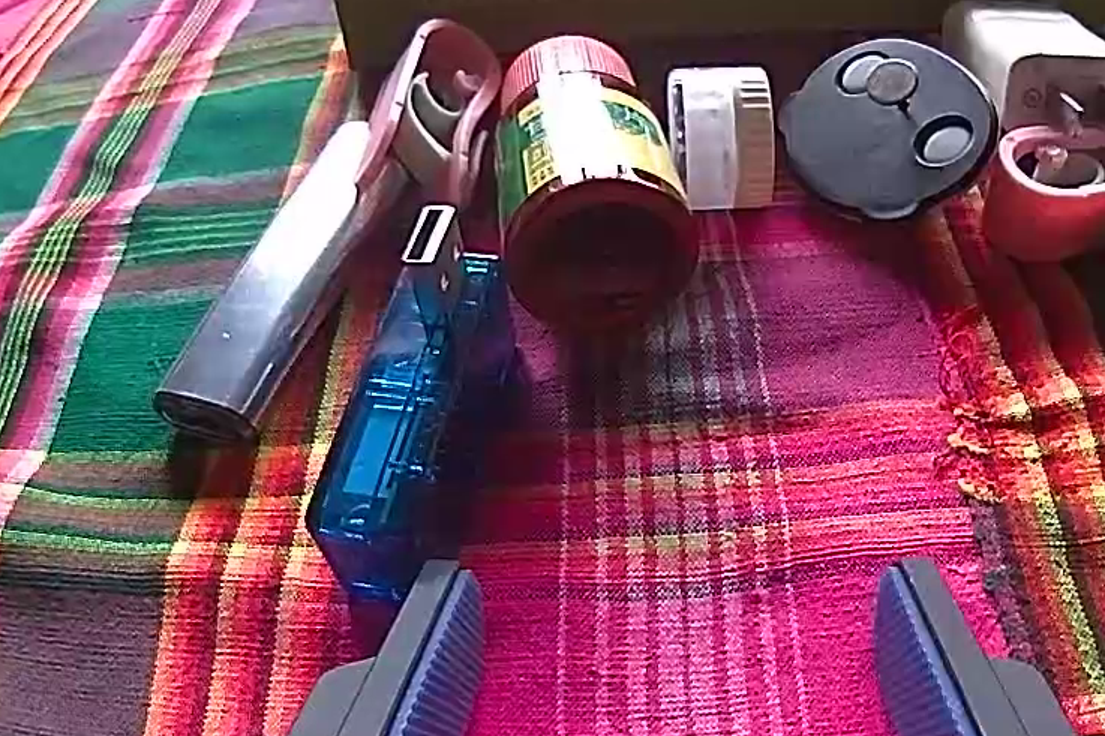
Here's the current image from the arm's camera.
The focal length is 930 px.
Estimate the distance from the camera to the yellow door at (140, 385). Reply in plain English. I'd need a view that shows the yellow door, and this one doesn't.
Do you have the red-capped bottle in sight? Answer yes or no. Yes
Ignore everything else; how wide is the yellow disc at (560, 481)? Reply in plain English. I don't see any yellow disc in this image.
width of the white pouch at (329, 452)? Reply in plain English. This photo doesn't show any white pouch.
